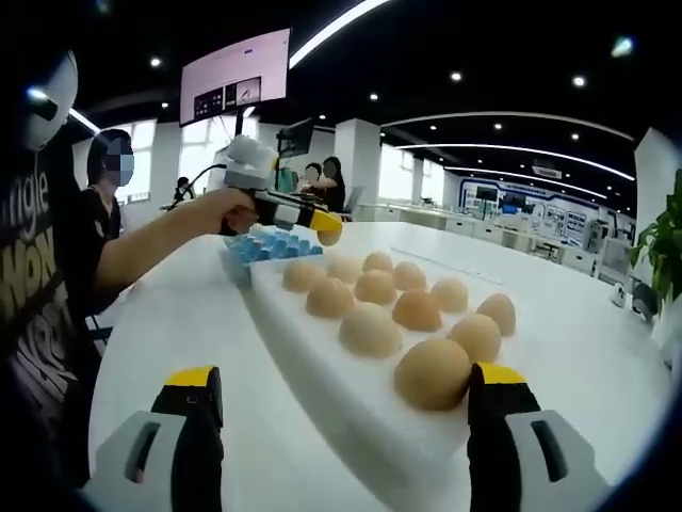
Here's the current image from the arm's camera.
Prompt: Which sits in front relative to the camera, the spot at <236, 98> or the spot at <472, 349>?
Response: The spot at <472, 349>.

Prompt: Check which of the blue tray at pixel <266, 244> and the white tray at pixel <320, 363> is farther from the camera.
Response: The blue tray.

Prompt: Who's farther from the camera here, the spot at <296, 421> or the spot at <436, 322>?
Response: The spot at <436, 322>.

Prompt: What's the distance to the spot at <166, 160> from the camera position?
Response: Approximately 116.9 inches.

